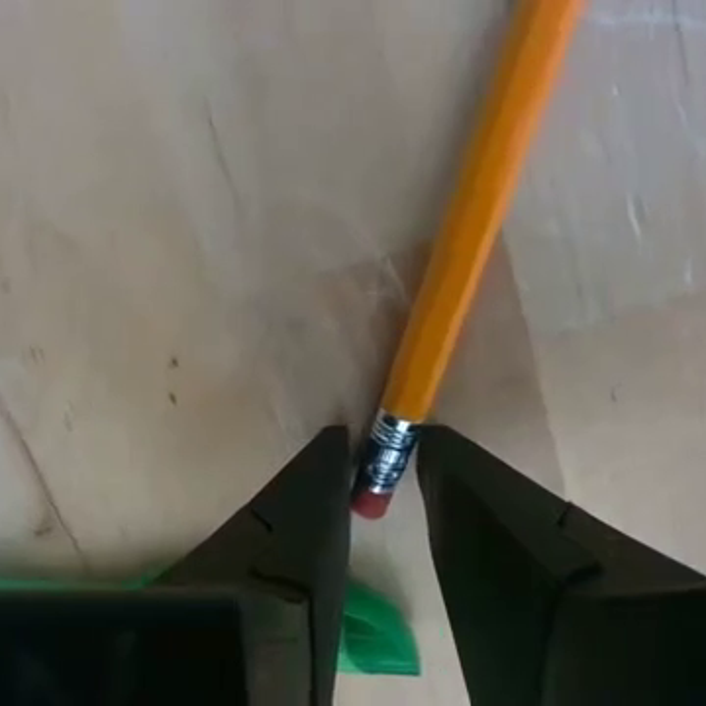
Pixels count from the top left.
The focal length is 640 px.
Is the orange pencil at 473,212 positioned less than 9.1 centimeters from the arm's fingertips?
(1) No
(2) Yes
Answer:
(2) Yes
